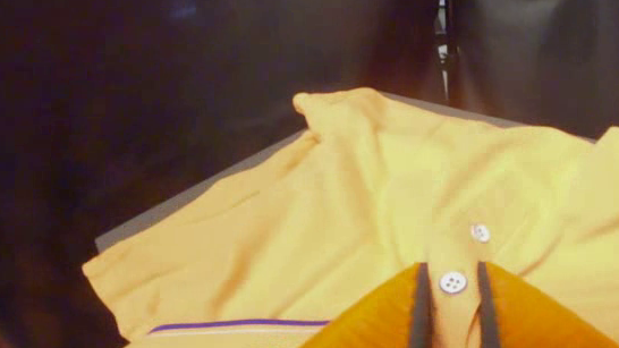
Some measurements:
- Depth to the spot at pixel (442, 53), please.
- The spot at pixel (442, 53) sits about 46.0 cm away.
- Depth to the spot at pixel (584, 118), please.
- The spot at pixel (584, 118) sits about 41.1 cm away.
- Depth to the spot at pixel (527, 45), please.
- The spot at pixel (527, 45) sits about 40.1 cm away.
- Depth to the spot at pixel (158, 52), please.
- The spot at pixel (158, 52) sits about 31.3 cm away.
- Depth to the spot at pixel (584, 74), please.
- The spot at pixel (584, 74) sits about 37.5 cm away.
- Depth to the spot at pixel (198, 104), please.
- The spot at pixel (198, 104) sits about 35.4 cm away.
